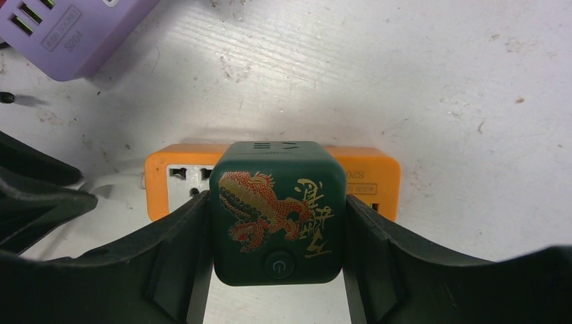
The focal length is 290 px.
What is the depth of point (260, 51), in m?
0.20
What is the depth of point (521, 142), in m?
0.20
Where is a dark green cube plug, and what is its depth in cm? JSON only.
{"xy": [278, 209], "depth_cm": 11.4}
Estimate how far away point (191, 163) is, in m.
0.18
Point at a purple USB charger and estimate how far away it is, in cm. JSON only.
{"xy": [67, 34], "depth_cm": 17.7}
